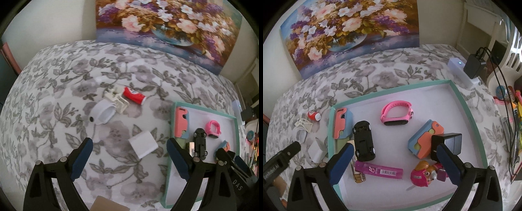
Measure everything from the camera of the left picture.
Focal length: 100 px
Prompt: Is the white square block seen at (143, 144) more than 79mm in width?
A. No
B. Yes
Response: A

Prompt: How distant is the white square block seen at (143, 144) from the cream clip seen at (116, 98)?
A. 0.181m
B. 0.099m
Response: B

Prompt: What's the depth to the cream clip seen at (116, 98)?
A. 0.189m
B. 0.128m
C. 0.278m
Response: A

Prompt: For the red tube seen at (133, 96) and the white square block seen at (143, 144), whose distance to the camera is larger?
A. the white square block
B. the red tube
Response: B

